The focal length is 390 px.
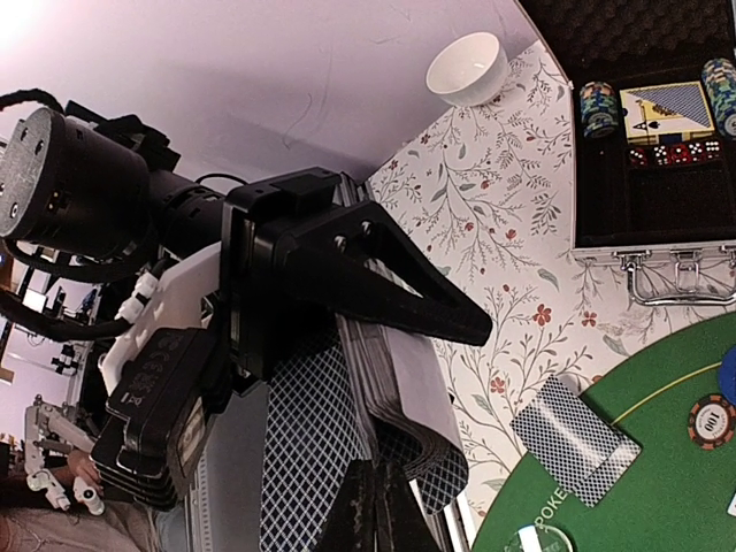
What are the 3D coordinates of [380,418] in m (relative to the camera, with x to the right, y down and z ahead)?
(0.003, 0.039, 0.101)

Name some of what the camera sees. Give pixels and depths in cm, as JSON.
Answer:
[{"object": "ribbed cup", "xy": [469, 67], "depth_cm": 48.1}, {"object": "open aluminium case", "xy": [644, 148], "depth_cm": 29.3}]

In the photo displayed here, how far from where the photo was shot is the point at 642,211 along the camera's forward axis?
0.940 ft

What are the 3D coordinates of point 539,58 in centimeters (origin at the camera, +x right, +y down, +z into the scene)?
(23.5, -29.8, 45.1)

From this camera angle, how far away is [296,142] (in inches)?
24.18

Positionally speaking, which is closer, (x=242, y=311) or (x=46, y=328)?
(x=46, y=328)

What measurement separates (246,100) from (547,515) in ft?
2.087

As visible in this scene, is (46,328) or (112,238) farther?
(112,238)

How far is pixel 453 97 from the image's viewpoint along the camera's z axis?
1.503ft

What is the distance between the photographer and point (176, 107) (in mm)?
520

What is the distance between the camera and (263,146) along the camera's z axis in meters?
0.610

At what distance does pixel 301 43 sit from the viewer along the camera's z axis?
0.488 metres

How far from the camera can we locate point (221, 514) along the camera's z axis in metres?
0.562

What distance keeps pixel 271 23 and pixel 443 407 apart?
54.3cm

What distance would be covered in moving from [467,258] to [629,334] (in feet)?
0.643

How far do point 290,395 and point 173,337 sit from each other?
0.181 ft

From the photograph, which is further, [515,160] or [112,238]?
[515,160]

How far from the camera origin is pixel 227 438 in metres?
0.632
